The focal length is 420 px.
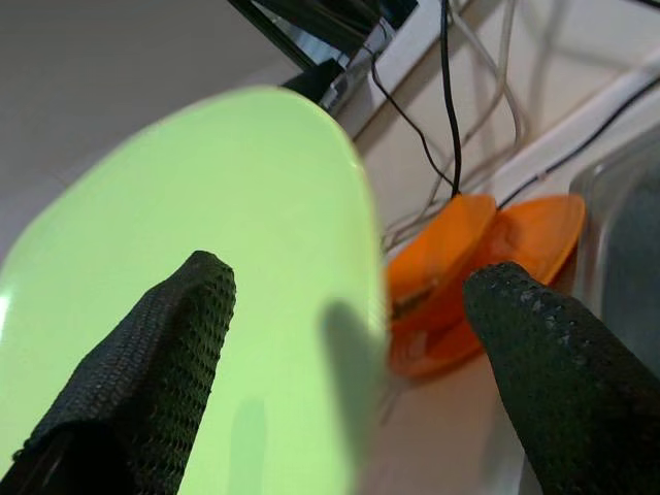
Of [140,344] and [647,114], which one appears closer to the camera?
[140,344]

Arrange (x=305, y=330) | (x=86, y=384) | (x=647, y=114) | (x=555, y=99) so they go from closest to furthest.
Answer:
(x=86, y=384)
(x=305, y=330)
(x=647, y=114)
(x=555, y=99)

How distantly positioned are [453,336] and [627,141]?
0.235 meters

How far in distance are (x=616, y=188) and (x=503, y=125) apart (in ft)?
0.561

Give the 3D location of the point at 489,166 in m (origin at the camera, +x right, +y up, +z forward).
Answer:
(0.200, 0.097, 0.519)

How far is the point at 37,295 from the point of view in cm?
20.5

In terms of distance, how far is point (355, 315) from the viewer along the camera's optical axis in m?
0.113

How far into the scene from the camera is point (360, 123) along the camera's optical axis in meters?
0.541

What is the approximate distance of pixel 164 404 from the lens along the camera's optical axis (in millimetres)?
62

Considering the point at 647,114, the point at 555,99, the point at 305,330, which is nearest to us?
the point at 305,330

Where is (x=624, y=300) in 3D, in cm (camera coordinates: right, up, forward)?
(19.7, -3.9, 27.6)

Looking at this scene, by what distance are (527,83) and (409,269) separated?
0.239 metres

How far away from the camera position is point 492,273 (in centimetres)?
9.2

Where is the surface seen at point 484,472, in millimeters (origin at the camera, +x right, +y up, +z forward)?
(85, -128, 228)

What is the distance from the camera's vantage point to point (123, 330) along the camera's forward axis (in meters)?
0.064

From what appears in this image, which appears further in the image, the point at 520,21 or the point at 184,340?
the point at 520,21

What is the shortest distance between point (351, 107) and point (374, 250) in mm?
454

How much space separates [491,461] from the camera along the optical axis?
23.1cm

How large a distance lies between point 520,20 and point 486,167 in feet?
0.556

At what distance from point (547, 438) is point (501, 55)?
1.490ft

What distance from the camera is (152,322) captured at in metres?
0.066

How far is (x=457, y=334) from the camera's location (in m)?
0.367
